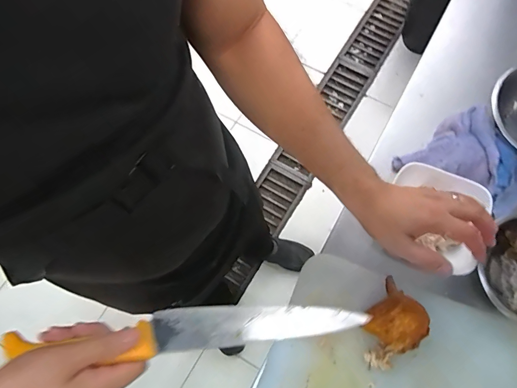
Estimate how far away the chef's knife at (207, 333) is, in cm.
39.5
